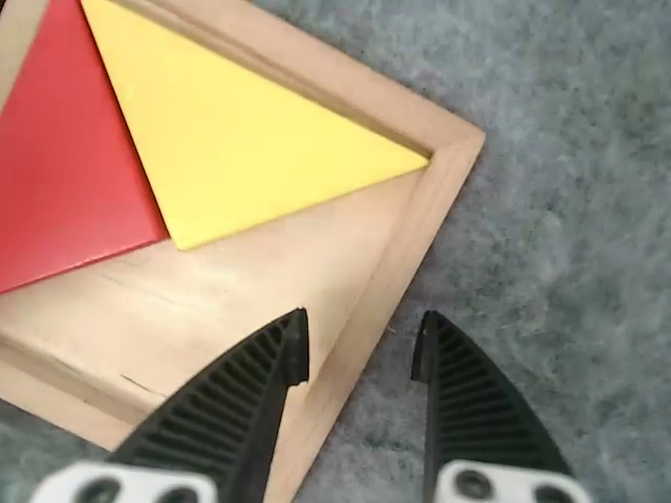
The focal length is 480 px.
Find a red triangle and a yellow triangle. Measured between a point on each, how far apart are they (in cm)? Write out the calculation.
Red triangle: pixel (78, 204), depth: about 14.9 cm
Yellow triangle: pixel (241, 152), depth: about 14.8 cm
Offset in the image plane: about 5.3 cm
Depth offset = 14.9 - 14.8 = 0.1 cm
Total distance = sqrt(offset in the image plane^2 + depth offset^2) = sqrt(5.3^2 + 0.1^2) = 5.3 cm
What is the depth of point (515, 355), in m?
0.15
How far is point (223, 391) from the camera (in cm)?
9.6
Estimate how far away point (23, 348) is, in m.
0.16
